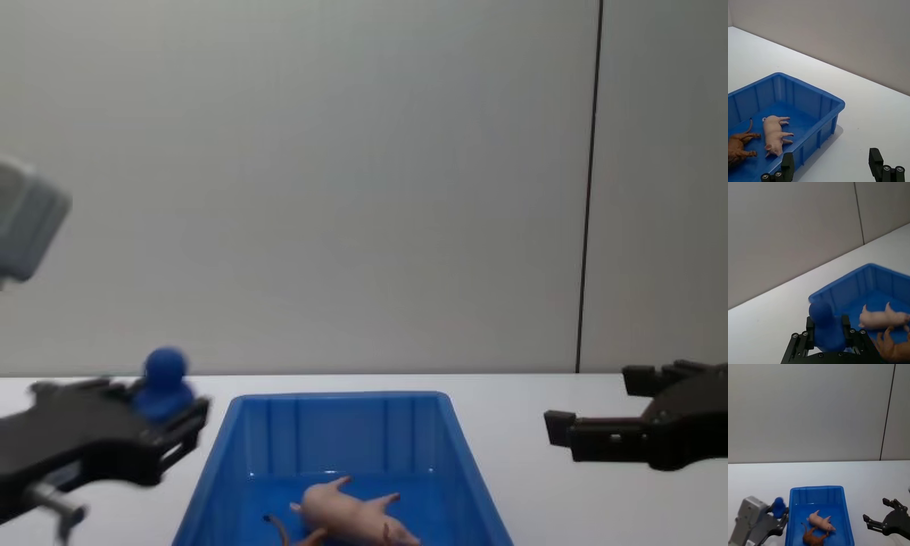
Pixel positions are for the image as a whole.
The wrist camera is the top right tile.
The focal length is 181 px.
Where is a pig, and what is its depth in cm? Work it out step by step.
Position in the image: (774, 133)
Opposite edges: (764, 136), (793, 134)
Size in pixels = √((793 − 764)² + (136 − 134)²) = 29 px
Real size ≈ 5.2 cm
Depth = focal length × real size / size in pixels = 181 × 5.2 / 29 = 32.5 cm
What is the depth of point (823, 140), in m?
0.344
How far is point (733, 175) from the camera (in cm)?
28.0
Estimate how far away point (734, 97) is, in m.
0.329
